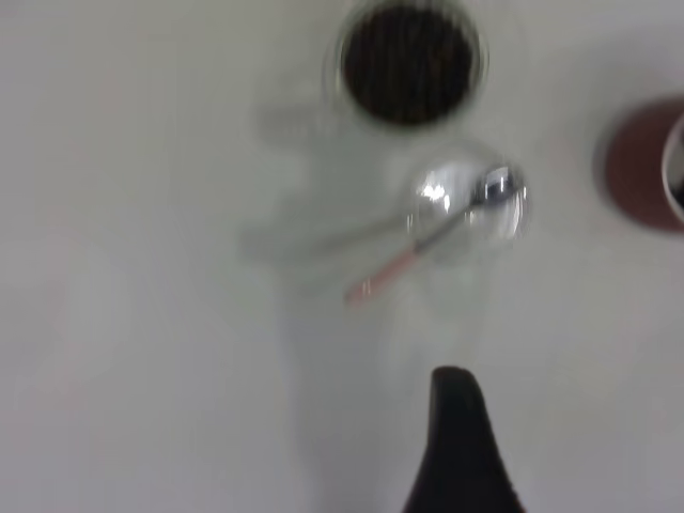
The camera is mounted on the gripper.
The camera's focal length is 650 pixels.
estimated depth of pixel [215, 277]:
0.48 m
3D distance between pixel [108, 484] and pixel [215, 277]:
0.18 m
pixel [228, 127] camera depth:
0.46 m
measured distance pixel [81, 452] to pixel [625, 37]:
0.49 m
